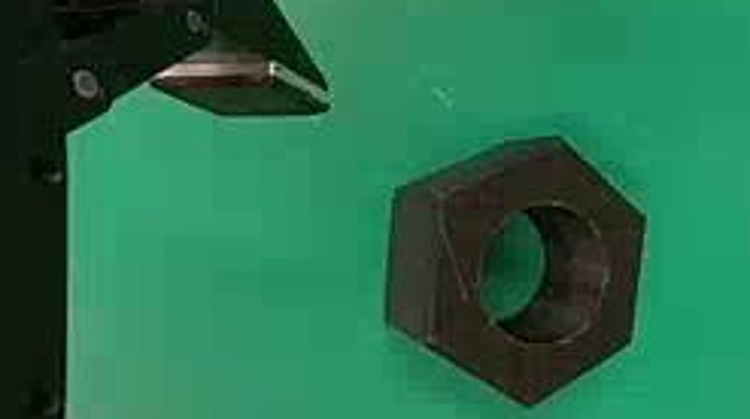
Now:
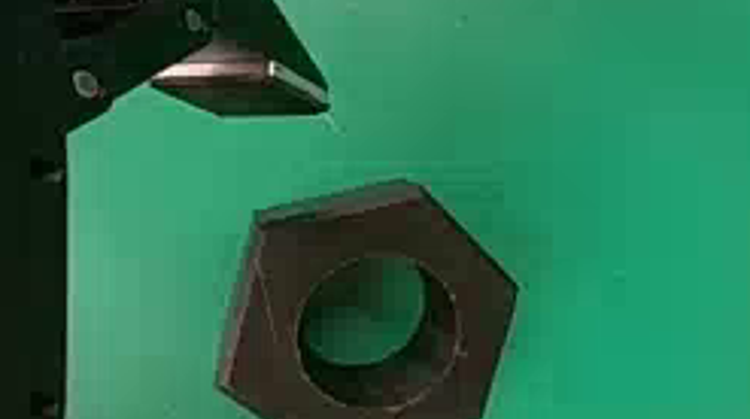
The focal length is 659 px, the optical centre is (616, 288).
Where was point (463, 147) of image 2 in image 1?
[557, 103]
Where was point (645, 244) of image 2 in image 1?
[717, 172]
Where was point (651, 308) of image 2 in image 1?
[730, 230]
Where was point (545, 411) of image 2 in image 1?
[657, 338]
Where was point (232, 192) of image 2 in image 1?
[372, 175]
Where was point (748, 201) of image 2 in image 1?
out of view
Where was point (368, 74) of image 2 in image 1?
[469, 47]
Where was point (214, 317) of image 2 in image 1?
[374, 293]
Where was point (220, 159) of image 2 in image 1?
[357, 145]
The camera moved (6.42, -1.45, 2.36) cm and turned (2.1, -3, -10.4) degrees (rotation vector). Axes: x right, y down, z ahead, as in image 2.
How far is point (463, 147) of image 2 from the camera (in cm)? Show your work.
Same point in image 1: (557, 103)
Lens distortion: small
Without the rotation = (557, 103) rotated by (-2.1, 3, 10.4) degrees = (624, 125)
Disparity in x = 624 − 463 = 161 px
Pixels from centre = 624 − 616 = 8 px
Depth = (focal length × move right − pixels from centre × move ahead) / disparity = (659 × 6.42 − 8 × 2.36) / 161 = (4230.78 − 18.88) / 161 = 4211.9 / 161 = 26.2 cm
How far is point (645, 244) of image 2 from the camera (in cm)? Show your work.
Same point in image 1: (717, 172)
Lens distortion: small
Without the rotation = (717, 172) rotated by (-2.1, 3, 10.4) degrees = (769, 219)
Disparity in x = 769 − 645 = 124 px
Pixels from centre = 769 − 616 = 153 px
Depth = (focal length × move right − pixels from centre × move ahead) / disparity = (659 × 6.42 − 153 × 2.36) / 124 = (4230.78 − 361.08) / 124 = 3869.7 / 124 = 31.2 cm
